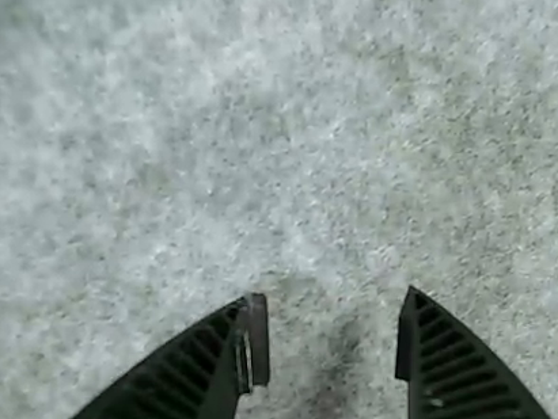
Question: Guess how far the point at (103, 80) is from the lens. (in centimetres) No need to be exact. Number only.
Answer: 12

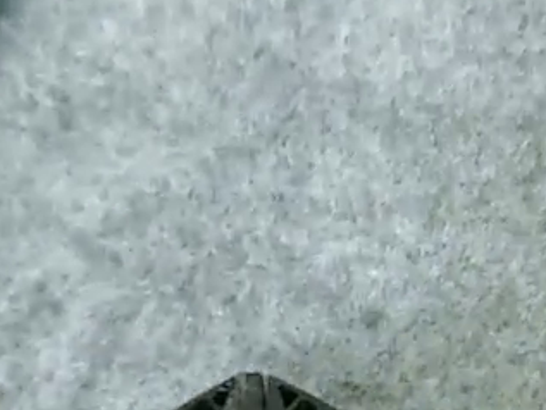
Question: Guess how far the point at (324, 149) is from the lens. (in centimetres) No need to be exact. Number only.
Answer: 14

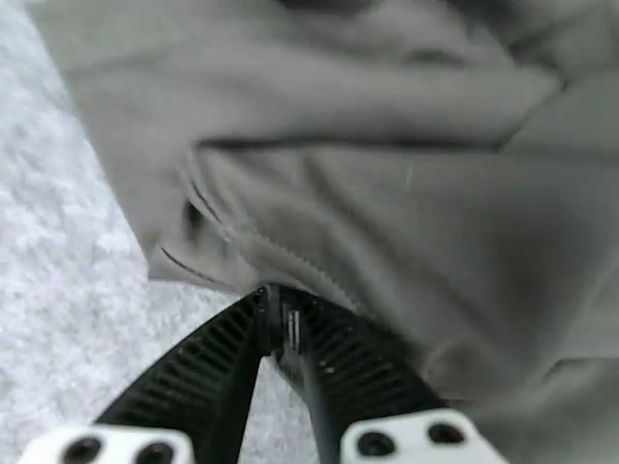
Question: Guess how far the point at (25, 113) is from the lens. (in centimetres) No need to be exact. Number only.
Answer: 13

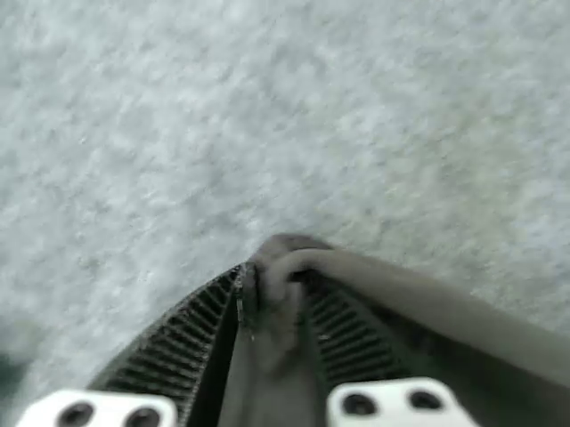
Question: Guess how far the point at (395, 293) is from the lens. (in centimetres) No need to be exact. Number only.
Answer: 13

